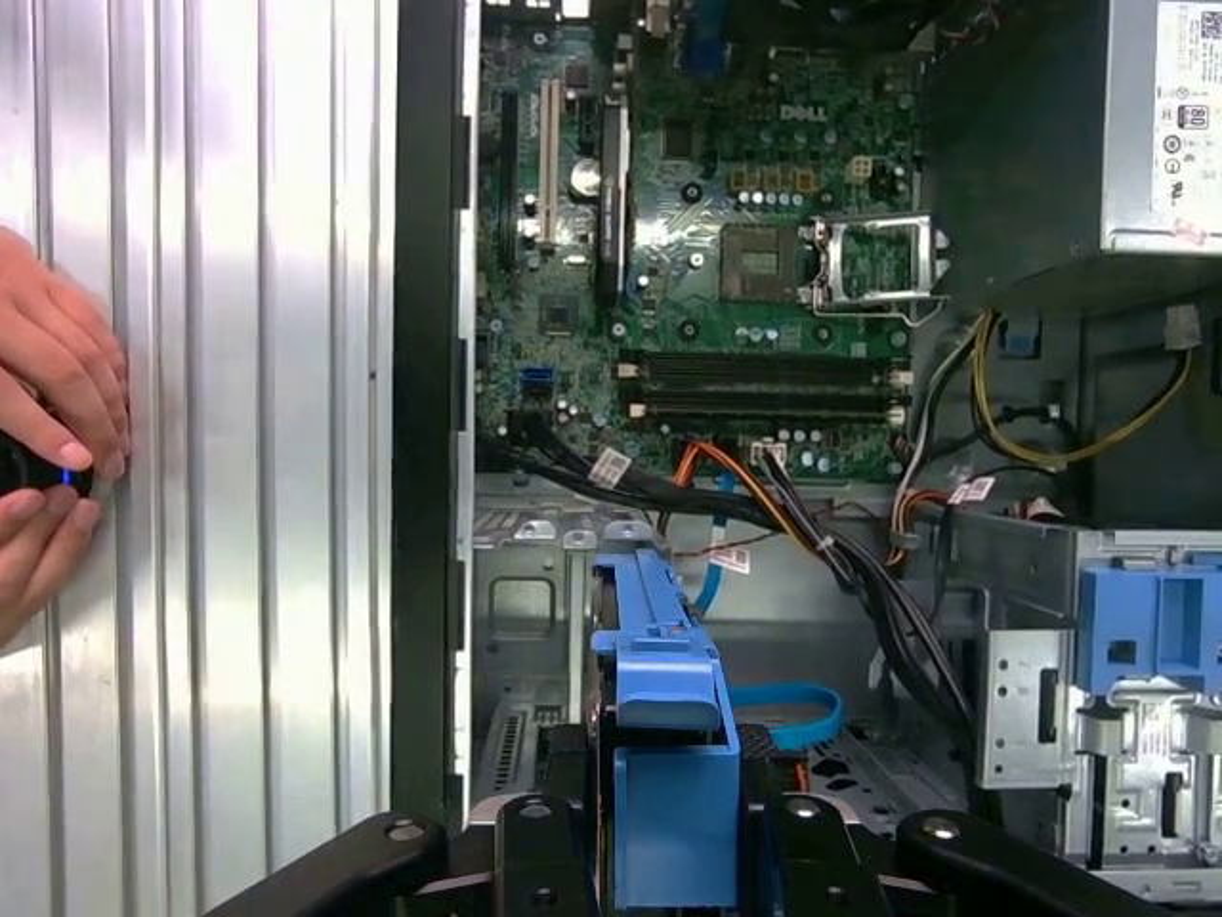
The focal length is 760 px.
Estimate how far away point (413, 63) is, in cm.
25.1
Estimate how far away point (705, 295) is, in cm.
41.8
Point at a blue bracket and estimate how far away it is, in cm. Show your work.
Pixel: (676, 749)
Edge pixels: (617, 733), (733, 724)
Size in the image = √((733 − 617)² + (733 − 724)²) = 116 px
Actual size ≈ 2.0 cm
Distance = focal length × actual size / size in the image = 760 × 2.0 / 116 = 13.1 cm
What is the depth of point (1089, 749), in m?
0.284
